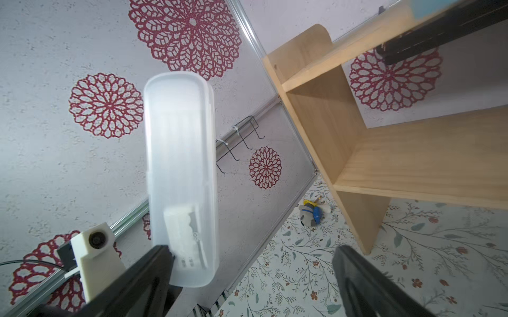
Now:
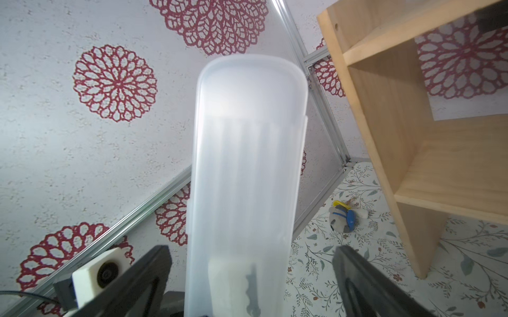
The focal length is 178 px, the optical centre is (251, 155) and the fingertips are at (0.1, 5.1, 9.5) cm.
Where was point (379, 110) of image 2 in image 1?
[315, 122]
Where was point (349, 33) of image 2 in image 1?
[285, 70]
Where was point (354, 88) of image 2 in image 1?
[292, 108]
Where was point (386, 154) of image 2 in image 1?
[324, 154]
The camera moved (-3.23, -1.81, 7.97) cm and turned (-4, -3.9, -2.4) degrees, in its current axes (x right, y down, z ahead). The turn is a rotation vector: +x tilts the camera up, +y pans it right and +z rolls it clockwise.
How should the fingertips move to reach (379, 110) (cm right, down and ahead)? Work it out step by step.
Match in image 1: (315, 122)
Lens distortion: small
With the camera's turn undone = (315, 122) rotated by (4, 3.9, 2.4) degrees = (332, 111)
Disparity in x = 332 - 379 = -47 px
Pixels from centre = 332 - 251 = 81 px
Depth = (focal length × move right - pixels from centre × move ahead) / disparity = (178 × (-3.23) - 81 × 7.97) / (-47) = (-574.94 - 645.57) / (-47) = -1220.51 / (-47) = 26.0 cm
Right of the camera ≈ 18.8 cm
Down from the camera ≈ -6.1 cm
From the fingertips = (right, down, depth) - fingertips = (18.8, -6.1, 26.0) - (0.1, 5.1, 9.5) = (18.7, -11.2, 16.5) cm
Between the fingers? no
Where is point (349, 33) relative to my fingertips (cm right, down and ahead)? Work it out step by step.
Match in image 1: (285, 70)
Lens distortion: small
With the camera's turn undone = (285, 70) rotated by (4, 3.9, 2.4) degrees = (303, 54)
Disparity in x = 303 - 349 = -46 px
Pixels from centre = 303 - 251 = 52 px
Depth = (focal length × move right - pixels from centre × move ahead) / disparity = (178 × (-3.23) - 52 × 7.97) / (-46) = (-574.94 - 414.44) / (-46) = -989.38 / (-46) = 21.5 cm
Right of the camera ≈ 11.9 cm
Down from the camera ≈ -13.8 cm
From the fingertips = (right, down, depth) - fingertips = (11.9, -13.8, 21.5) - (0.1, 5.1, 9.5) = (11.8, -18.9, 12.0) cm
Between the fingers? no
